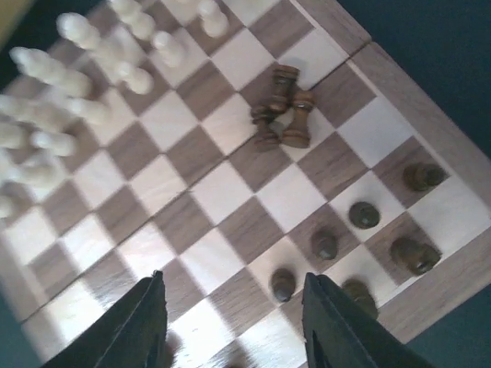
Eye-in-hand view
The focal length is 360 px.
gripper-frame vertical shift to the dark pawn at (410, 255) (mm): 40 down
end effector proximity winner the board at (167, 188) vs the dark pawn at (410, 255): dark pawn
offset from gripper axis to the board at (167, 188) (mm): 41 left, then 39 down
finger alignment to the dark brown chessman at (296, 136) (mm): 35 right, then 0 up
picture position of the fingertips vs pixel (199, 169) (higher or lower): lower
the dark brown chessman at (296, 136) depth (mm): 201
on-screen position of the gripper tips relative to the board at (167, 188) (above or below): below
